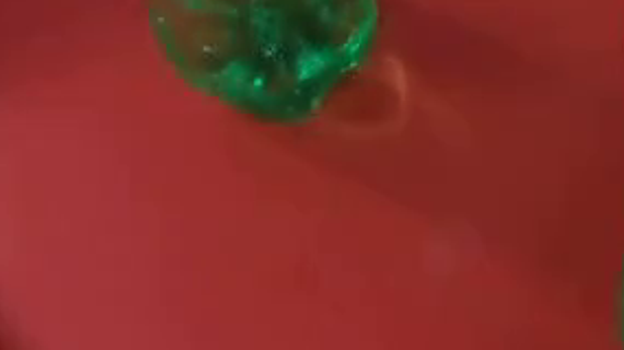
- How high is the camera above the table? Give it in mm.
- 350 mm
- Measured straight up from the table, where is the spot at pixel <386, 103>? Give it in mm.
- 0 mm
